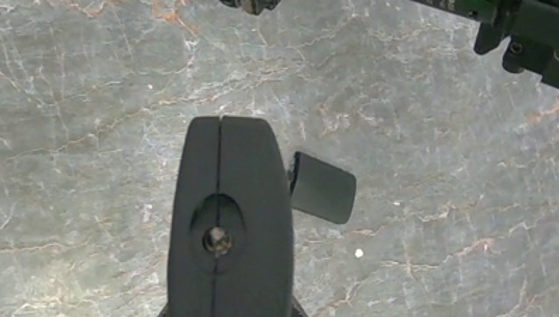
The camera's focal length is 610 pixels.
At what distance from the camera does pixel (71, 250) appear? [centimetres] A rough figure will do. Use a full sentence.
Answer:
Pixel (71, 250) sits 32 centimetres from the camera.
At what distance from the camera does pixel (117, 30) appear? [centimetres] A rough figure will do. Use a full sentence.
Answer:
Pixel (117, 30) sits 35 centimetres from the camera.
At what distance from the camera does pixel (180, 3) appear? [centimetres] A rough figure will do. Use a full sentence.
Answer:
Pixel (180, 3) sits 38 centimetres from the camera.
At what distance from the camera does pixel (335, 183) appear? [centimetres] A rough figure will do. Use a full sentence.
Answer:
Pixel (335, 183) sits 44 centimetres from the camera.
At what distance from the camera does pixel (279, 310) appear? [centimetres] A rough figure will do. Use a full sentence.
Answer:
Pixel (279, 310) sits 7 centimetres from the camera.
